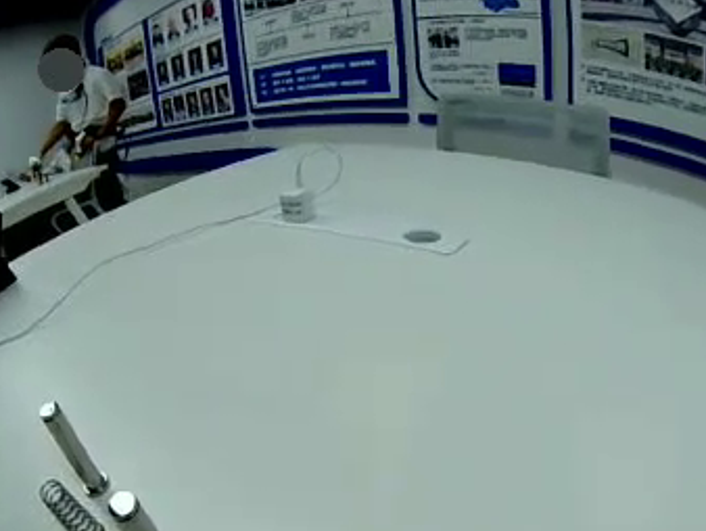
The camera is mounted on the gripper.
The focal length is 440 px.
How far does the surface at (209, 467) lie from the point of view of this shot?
20.4 centimeters
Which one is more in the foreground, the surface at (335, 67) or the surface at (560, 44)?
the surface at (560, 44)
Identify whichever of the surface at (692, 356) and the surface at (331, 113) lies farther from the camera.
the surface at (331, 113)
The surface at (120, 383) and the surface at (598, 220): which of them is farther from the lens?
the surface at (598, 220)
